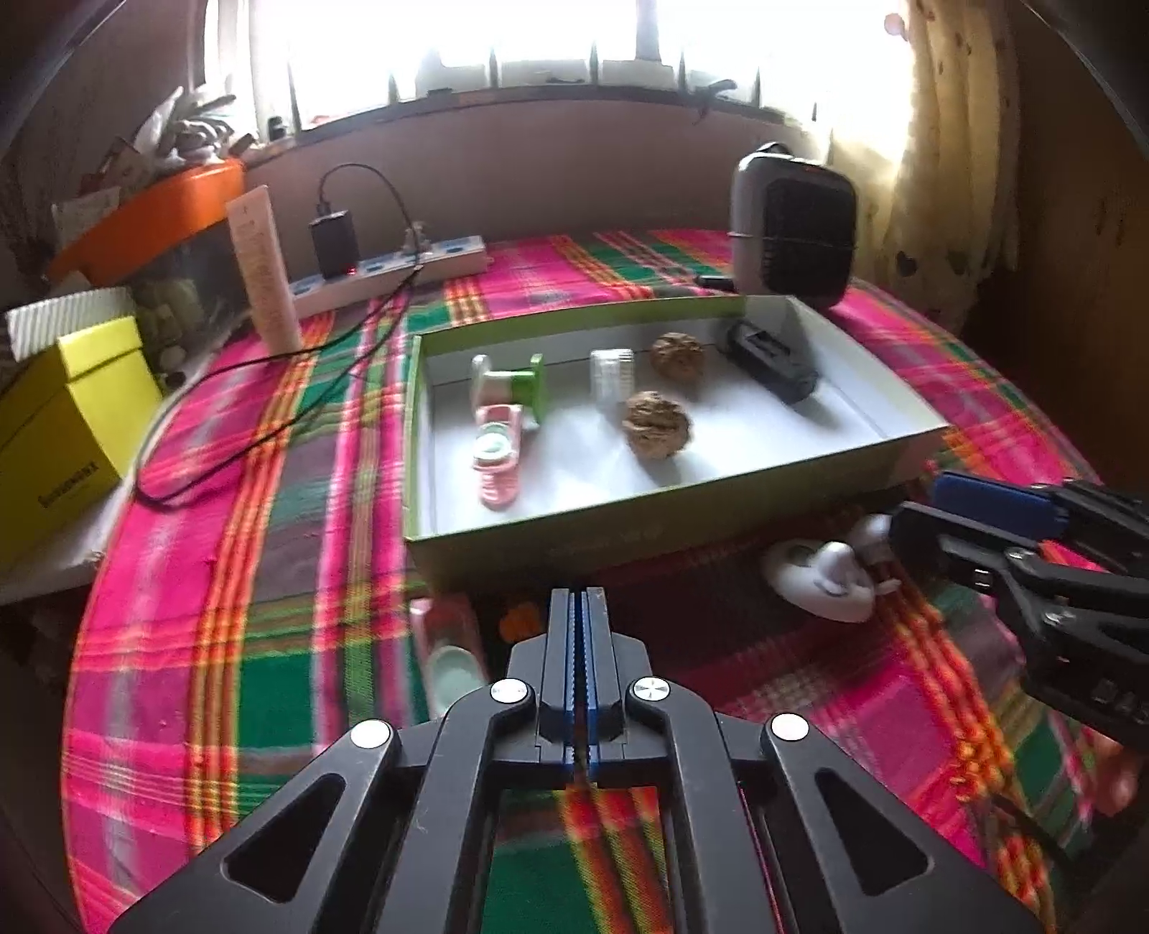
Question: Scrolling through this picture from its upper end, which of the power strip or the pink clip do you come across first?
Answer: the power strip

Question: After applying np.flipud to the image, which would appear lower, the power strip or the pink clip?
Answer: the power strip

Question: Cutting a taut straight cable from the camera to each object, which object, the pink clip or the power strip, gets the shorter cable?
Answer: the pink clip

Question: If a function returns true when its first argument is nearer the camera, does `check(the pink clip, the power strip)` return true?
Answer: yes

